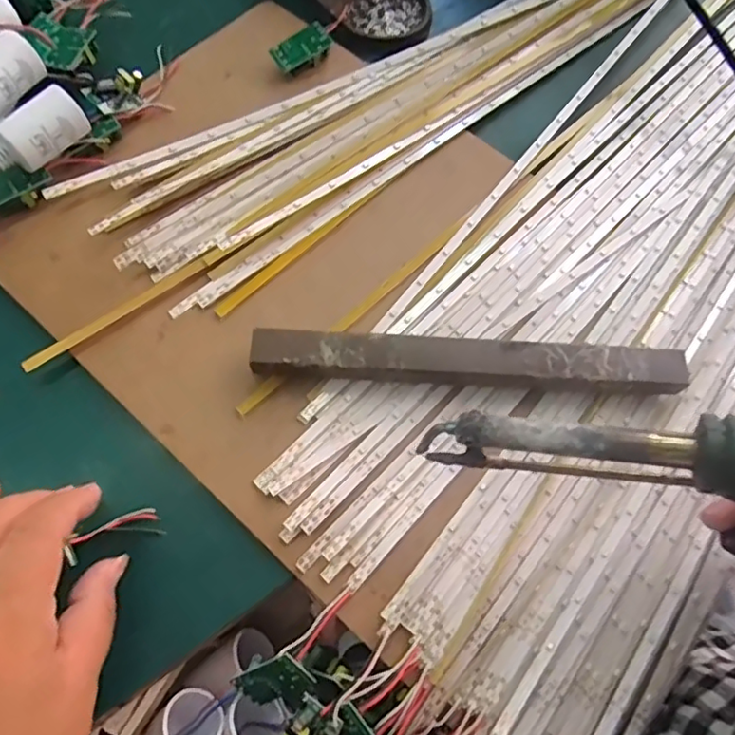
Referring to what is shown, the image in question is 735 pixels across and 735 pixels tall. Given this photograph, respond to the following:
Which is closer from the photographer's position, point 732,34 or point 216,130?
point 216,130

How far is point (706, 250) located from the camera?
35.1 cm

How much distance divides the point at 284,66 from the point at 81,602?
329 millimetres

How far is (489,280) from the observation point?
33.8cm

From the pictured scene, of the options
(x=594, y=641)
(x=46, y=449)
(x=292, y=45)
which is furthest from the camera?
(x=292, y=45)

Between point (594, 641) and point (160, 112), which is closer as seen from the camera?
point (594, 641)

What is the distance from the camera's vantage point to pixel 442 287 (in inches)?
13.09

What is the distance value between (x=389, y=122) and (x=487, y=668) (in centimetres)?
31.0

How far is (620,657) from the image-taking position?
0.890ft

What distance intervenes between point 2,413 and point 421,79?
31.7cm

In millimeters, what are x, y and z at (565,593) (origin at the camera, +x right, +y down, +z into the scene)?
(92, 105, 279)

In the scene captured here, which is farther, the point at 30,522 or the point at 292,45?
the point at 292,45

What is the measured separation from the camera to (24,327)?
12.78 inches

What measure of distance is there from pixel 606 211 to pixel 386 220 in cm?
13.1

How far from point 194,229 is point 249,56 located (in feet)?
0.46

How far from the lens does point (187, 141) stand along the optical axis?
364 millimetres

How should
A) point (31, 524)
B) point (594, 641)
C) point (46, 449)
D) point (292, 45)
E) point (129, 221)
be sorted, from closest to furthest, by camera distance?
point (31, 524)
point (594, 641)
point (46, 449)
point (129, 221)
point (292, 45)

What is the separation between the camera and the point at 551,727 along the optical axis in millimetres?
262

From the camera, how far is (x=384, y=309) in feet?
1.08

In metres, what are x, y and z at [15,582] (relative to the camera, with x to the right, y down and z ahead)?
(-0.122, 0.075, 0.208)

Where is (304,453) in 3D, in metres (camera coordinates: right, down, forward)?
(-0.031, 0.042, 0.295)

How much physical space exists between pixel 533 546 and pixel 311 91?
302 millimetres

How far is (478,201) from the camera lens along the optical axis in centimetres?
35.9
